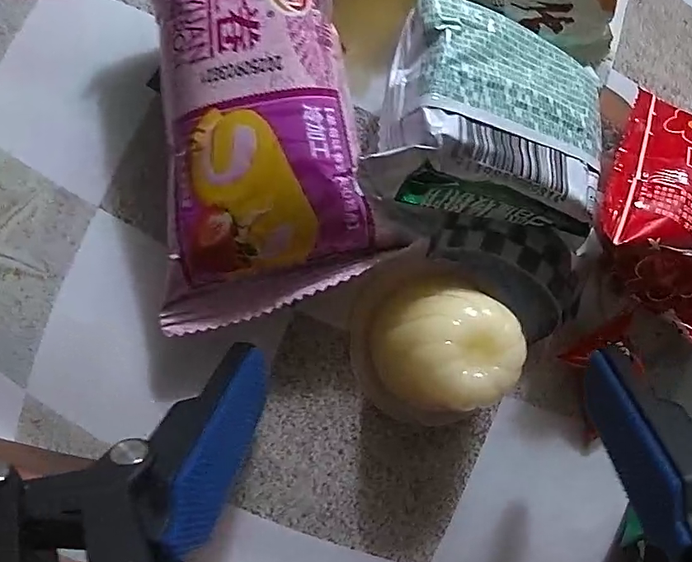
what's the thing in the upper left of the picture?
it's a pink and purple wrapped snack packet.
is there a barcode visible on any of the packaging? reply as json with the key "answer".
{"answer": "yes"}
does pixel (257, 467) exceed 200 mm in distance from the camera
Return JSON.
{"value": false}
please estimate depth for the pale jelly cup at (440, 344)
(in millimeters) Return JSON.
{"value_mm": 108}
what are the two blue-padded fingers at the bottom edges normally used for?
they're used for gripping and picking things up.
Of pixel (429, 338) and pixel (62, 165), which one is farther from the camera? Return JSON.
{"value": "pixel (62, 165)"}
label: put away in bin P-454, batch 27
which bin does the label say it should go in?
bin P-454
